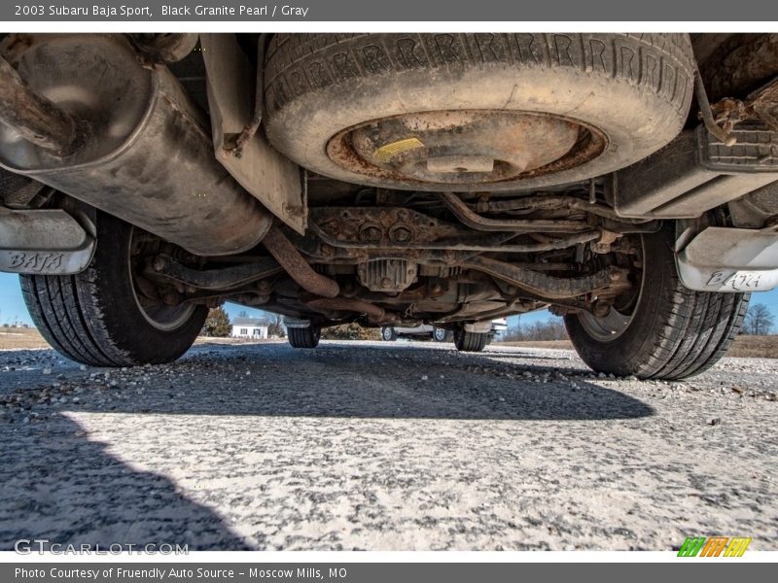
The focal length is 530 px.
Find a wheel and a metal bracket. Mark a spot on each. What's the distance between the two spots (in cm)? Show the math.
Wheel: pixel (473, 106), depth: about 71.5 cm
Metal bracket: pixel (231, 125), depth: about 79.4 cm
Offset across the image: about 34.6 cm
Depth offset = 79.4 - 71.5 = 7.9 cm
Distance = sqrt(offset across the image^2 + depth offset^2) = sqrt(34.6^2 + 7.9^2) = 35.5 cm
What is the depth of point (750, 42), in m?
0.786
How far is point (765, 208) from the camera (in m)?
1.079
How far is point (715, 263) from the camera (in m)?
1.179
